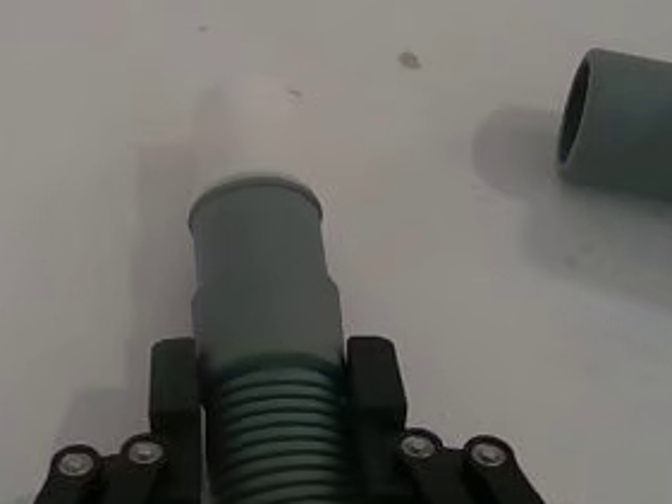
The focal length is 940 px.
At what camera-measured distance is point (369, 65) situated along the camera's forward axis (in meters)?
0.20

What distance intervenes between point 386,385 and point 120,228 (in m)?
0.06

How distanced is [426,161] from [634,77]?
0.04 meters

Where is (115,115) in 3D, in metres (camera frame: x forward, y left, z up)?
(0.178, 0.042, 0.026)

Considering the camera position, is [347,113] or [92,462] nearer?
[92,462]

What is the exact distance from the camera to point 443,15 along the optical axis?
0.21 metres

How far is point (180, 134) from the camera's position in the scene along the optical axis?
0.588 ft

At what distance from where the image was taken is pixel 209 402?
142 mm

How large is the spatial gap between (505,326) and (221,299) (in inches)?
1.99

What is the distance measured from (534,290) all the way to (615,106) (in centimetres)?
3.8

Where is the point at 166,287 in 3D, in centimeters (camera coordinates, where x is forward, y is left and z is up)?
(16.1, 2.9, -0.6)

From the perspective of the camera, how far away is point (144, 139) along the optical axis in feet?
0.58

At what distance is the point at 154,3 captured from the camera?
7.70 inches

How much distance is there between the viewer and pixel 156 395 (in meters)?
0.14

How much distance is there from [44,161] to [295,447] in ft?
0.24

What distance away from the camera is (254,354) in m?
0.14

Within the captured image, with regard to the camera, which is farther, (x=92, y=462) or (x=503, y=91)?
(x=503, y=91)

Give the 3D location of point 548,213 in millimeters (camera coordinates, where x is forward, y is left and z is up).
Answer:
(183, -40, 7)

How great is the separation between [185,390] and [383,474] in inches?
1.22

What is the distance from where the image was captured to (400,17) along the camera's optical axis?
0.21m
